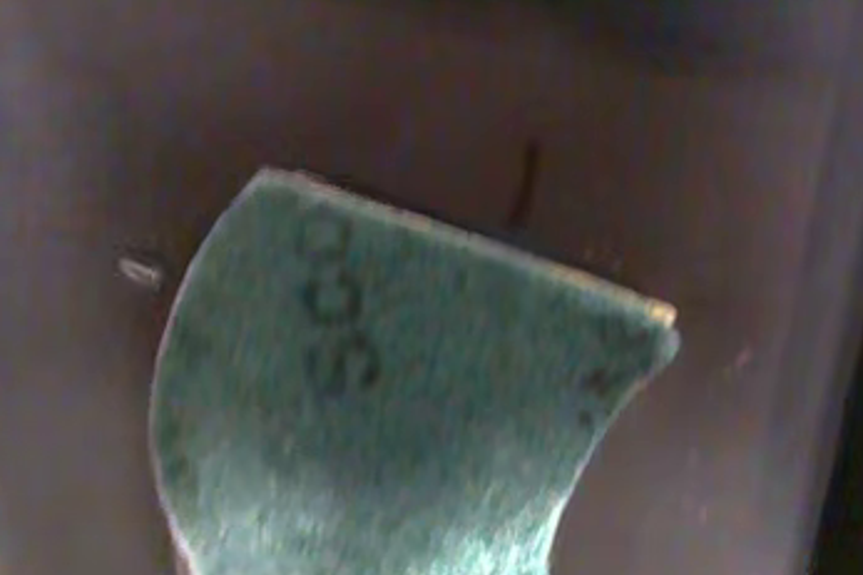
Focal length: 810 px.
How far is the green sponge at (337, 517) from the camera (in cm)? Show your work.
True span: about 5.9 cm
Edge pixels: (157, 475), (546, 567)
Apparent span = sqrt((546 - 157)^2 + (567 - 475)^2) = 400 px
Distance from the camera = focal length * true span / apparent span = 810 * 5.9 / 400 = 11.9 cm
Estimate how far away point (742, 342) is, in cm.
15.0
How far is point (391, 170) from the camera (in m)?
0.14
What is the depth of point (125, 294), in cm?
13.3
